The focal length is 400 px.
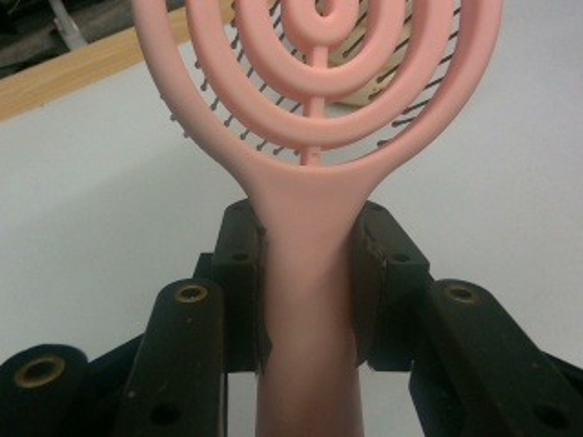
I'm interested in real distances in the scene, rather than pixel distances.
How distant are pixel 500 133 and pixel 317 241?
0.263 m

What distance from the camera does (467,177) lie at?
26.5cm

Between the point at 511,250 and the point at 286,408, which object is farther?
the point at 511,250

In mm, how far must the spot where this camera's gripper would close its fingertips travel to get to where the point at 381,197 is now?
154

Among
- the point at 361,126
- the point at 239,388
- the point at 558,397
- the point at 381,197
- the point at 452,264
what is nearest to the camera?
the point at 558,397

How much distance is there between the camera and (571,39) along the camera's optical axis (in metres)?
0.347

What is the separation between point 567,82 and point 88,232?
1.203ft

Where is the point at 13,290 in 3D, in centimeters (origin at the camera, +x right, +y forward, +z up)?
(-16.3, 22.0, -4.2)

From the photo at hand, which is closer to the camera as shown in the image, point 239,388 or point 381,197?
point 239,388

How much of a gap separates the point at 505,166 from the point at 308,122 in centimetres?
24.4

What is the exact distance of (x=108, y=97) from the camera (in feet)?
1.039

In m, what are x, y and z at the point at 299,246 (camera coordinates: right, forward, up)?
(0.001, 0.073, -0.005)

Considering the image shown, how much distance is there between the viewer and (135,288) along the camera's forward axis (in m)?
0.221

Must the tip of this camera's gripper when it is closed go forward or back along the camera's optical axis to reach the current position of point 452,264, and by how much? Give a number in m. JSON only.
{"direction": "forward", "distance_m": 0.115}

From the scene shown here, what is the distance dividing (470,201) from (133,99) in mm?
262

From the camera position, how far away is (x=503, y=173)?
0.872 feet

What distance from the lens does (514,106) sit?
0.991 ft

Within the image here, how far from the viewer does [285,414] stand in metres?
0.078

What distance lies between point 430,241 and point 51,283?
22.4 cm

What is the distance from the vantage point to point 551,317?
0.212 m

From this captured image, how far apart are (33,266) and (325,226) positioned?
0.226 m

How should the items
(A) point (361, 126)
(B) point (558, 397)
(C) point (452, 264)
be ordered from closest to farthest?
(B) point (558, 397) < (A) point (361, 126) < (C) point (452, 264)

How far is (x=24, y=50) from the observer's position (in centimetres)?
142.2

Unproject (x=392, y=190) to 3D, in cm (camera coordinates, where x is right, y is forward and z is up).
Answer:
(6.4, 25.9, 1.8)

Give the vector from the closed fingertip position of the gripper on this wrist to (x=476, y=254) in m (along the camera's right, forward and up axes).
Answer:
(0.103, 0.119, -0.013)

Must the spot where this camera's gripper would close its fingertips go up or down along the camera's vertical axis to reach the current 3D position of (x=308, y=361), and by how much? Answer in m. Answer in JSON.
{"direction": "down", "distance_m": 0.020}

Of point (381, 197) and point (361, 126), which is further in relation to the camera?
point (381, 197)
